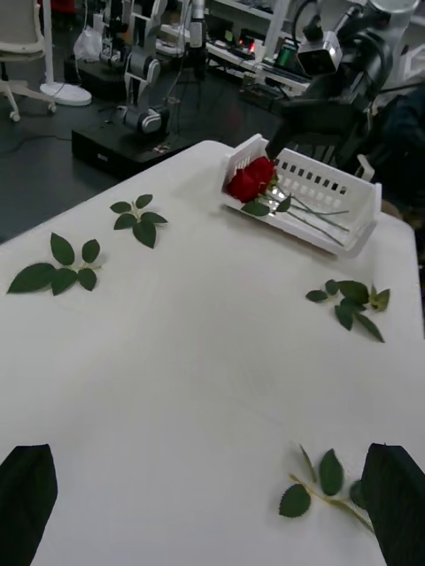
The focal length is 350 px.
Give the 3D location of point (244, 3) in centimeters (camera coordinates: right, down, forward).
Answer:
(35.4, -289.8, 355.3)

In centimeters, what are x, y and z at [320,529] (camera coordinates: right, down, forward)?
(11.7, 26.4, 36.7)

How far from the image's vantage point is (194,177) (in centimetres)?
94.1

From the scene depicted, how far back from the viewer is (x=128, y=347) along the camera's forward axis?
482 mm

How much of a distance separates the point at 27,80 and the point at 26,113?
73.0 centimetres

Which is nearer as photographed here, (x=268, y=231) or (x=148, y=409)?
(x=148, y=409)

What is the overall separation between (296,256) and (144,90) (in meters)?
2.132

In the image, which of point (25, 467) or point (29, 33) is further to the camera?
point (29, 33)

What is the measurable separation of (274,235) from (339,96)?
396 millimetres

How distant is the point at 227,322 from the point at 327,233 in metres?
0.445

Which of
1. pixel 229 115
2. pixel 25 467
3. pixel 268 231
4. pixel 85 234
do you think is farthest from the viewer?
pixel 229 115

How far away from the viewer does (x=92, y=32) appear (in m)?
3.681

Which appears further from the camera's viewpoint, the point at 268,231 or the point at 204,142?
the point at 204,142

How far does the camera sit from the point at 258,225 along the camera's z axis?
2.730 ft

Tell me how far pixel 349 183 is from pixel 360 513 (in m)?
0.780

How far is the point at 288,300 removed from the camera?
64.7 centimetres

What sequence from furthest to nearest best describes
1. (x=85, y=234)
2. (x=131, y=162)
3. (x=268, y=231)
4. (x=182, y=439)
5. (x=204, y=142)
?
(x=131, y=162)
(x=204, y=142)
(x=268, y=231)
(x=85, y=234)
(x=182, y=439)

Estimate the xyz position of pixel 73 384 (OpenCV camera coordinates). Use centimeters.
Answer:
(-16.7, 12.4, 42.2)

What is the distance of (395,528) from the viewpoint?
0.087m

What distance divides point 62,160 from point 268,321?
2.350m

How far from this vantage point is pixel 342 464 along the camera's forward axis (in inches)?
16.83

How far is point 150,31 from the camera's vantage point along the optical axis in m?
2.135

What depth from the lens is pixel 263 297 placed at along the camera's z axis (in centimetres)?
63.4
